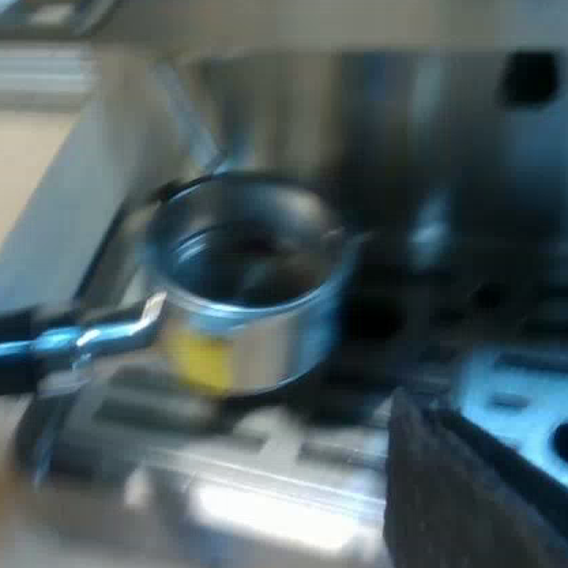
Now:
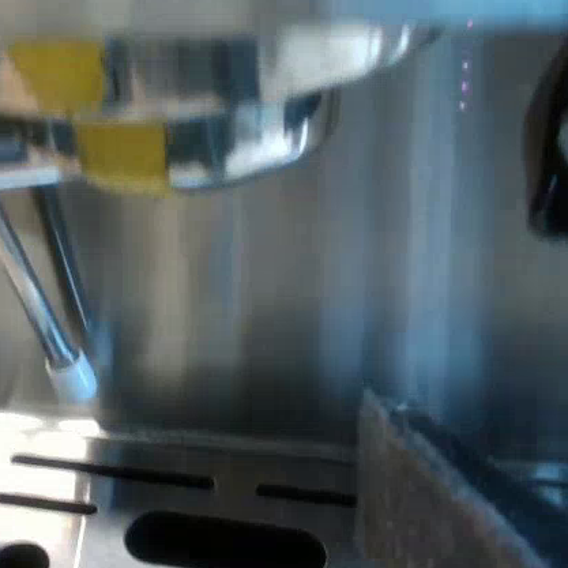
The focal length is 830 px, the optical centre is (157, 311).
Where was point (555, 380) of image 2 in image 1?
out of view
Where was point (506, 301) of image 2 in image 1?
[558, 120]
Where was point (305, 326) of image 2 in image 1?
[394, 143]
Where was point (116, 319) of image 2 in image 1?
[242, 142]
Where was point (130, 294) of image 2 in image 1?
[251, 123]
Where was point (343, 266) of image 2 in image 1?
[422, 95]
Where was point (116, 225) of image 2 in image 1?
[236, 70]
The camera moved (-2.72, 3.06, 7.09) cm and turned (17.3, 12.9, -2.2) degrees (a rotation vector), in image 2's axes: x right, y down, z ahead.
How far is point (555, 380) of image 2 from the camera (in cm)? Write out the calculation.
Match in image 1: out of view, so can't triangulate
Depth by eye ≈ 22.8 cm
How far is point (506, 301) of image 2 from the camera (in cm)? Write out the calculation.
Match in image 1: (558, 120)
Lens distortion: small
With the camera's turn undone = (558, 120) rotated by (-17.3, -12.9, 2.2) degrees = (342, 390)
Parallax in x = 342 − 506 = -164 px
Pixels from centre = 342 − 157 = 185 px
Depth = (focal length × move right − pixels from centre × move ahead) / parallax = (830 × (-2.72) − 185 × 7.09) / (-164) = (-2257.6 − 1311.65) / (-164) = -3569.25 / (-164) = 21.8 cm
